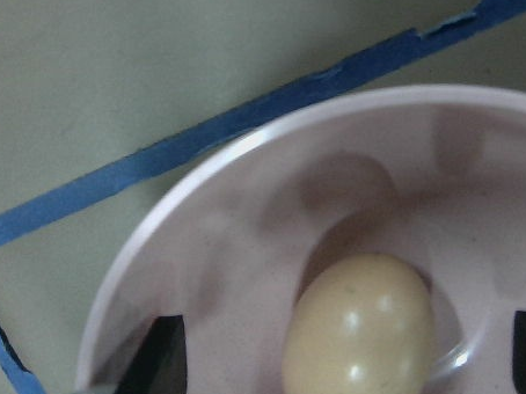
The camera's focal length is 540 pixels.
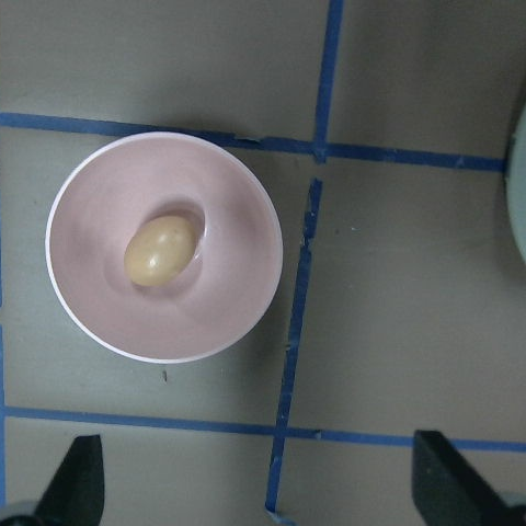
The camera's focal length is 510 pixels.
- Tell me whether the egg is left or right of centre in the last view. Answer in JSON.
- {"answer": "left"}
